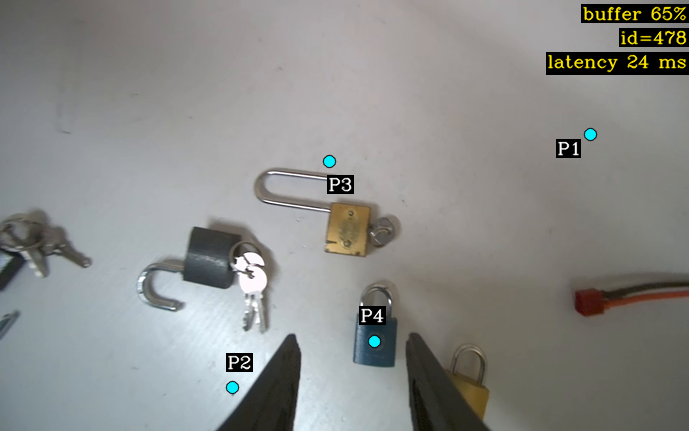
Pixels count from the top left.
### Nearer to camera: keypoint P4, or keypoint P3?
Keypoint P4

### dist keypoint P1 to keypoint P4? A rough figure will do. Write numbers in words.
Twenty centimetres

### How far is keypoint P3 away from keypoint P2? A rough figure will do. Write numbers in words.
Fourteen centimetres

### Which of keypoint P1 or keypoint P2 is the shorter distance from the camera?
Keypoint P2

